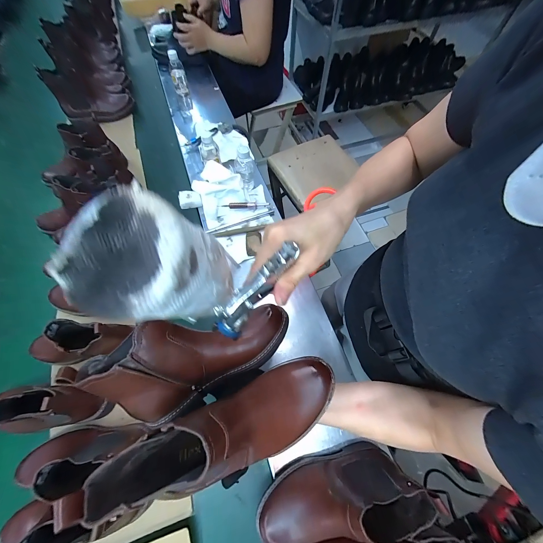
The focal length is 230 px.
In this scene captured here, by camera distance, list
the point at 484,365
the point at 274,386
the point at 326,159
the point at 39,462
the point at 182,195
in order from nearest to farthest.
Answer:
the point at 484,365 → the point at 274,386 → the point at 39,462 → the point at 182,195 → the point at 326,159

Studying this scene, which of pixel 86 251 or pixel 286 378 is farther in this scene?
pixel 286 378

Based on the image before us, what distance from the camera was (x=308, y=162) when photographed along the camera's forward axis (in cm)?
88.1

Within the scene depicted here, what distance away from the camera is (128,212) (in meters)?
0.13

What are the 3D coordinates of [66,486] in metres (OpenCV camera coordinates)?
(-0.310, 0.326, 0.347)

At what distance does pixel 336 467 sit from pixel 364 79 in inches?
88.36

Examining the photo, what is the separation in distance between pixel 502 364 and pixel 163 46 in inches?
61.90

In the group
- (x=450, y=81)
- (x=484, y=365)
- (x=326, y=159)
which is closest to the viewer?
(x=484, y=365)

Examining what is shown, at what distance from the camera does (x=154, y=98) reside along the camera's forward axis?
3.340 feet

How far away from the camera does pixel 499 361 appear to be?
163 millimetres

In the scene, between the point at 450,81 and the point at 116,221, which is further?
the point at 450,81

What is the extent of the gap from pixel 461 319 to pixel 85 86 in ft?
4.37

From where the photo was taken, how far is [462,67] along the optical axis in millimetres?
1822

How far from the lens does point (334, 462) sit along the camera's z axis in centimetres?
40.8

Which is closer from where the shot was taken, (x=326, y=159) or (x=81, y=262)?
(x=81, y=262)

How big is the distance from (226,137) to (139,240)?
2.756ft

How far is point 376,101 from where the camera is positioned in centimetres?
163.4

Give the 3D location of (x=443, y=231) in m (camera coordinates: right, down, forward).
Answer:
(0.164, -0.038, 0.219)

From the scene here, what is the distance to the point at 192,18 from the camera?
929 mm

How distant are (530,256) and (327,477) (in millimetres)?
425

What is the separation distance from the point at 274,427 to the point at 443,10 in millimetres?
2196

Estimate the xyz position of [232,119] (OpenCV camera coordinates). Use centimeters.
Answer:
(-20.7, -79.6, 120.3)

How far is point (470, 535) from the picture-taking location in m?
0.56
